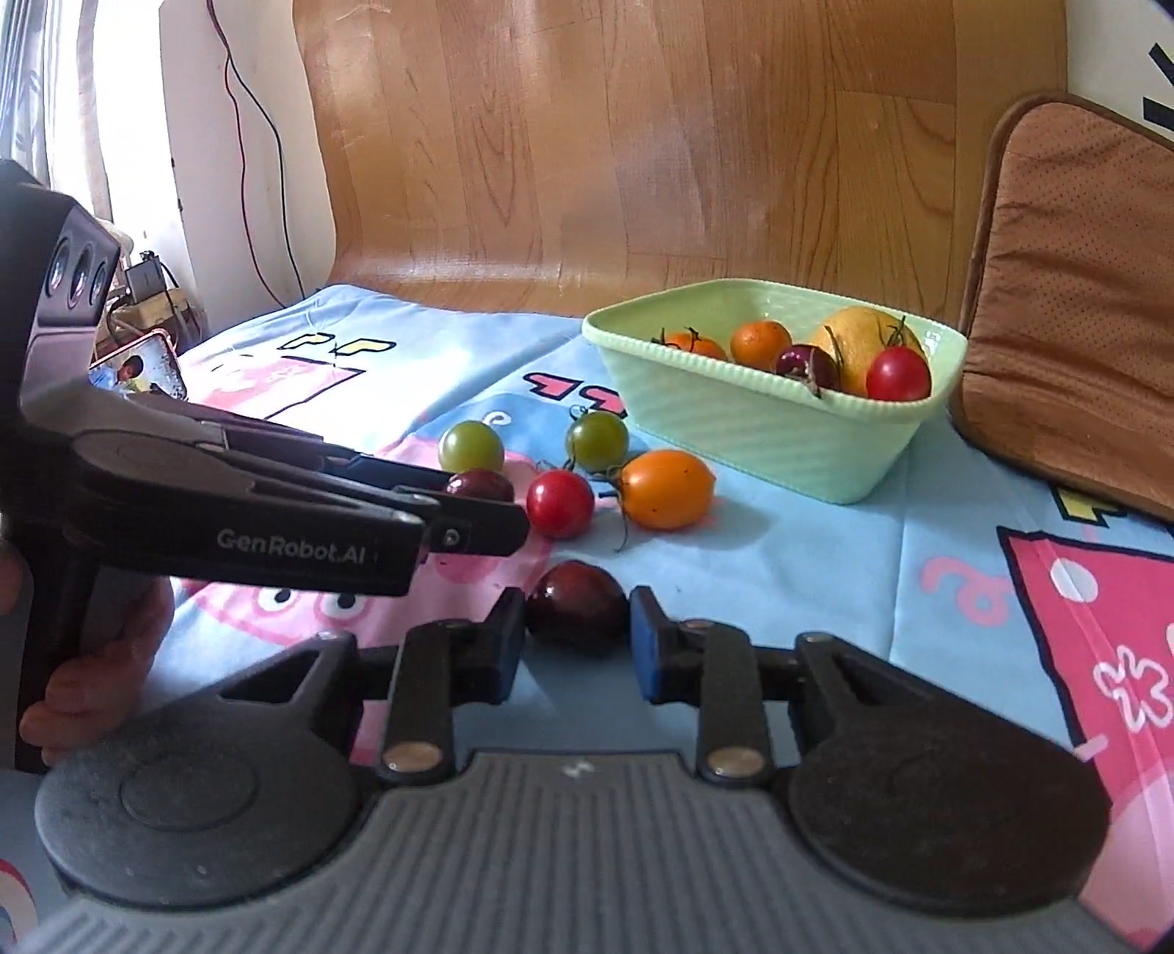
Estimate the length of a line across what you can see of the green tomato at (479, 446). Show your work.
Real span ≈ 2.8 cm
Edges: (438, 448), (503, 445)
Span in pixels = √((503 − 438)² + (448 − 445)²) = 65 px
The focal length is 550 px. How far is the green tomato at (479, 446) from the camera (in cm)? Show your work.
Distance = focal length × real span / span in pixels = 550 × 2.8 / 65 = 23.7 cm
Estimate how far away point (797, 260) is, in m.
0.37
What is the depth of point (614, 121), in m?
0.37
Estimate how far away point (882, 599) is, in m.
0.16
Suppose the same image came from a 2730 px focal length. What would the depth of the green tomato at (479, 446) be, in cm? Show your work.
Distance = focal length × real span / span in pixels = 2730 × 2.8 / 65 = 117.6 cm
